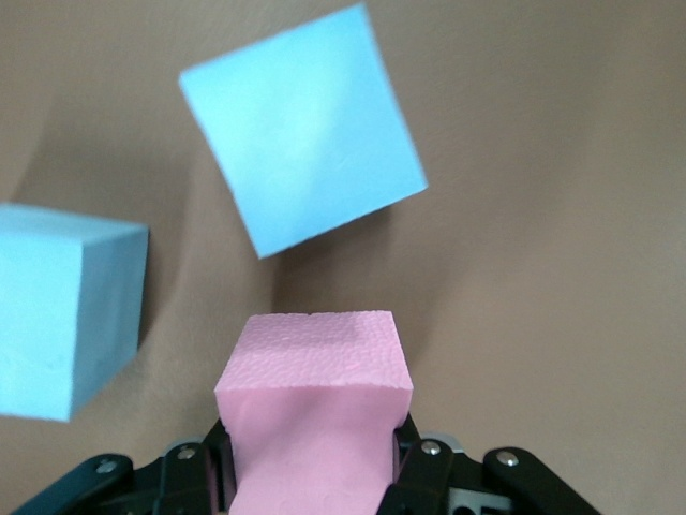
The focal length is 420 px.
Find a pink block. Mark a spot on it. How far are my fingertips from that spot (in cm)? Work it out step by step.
Where the fingertips would meet: at (318, 410), depth ≈ 16.4 cm
Pink block: at (313, 391), depth ≈ 12.6 cm
Ahead = object depth - fingertip depth = 12.6 - 16.4 = -3.8 cm
Right of the fingertips ≈ 0.1 cm
Down from the fingertips ≈ -2.0 cm
Total distance = √(ahead² + right² + down²) = √((-3.8)² + 0.1² + (-2.0)²) = 4.3 cm
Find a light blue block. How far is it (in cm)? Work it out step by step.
Position in the image: (296, 112)
Edges: (269, 39), (339, 224)
Size in pixels = √((339 - 269)² + (224 - 39)²) = 198 px
True size ≈ 6.0 cm
Depth = focal length × true size / size in pixels = 420 × 6.0 / 198 = 12.7 cm
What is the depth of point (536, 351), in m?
0.217
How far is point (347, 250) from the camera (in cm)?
19.7
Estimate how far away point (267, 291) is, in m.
0.196
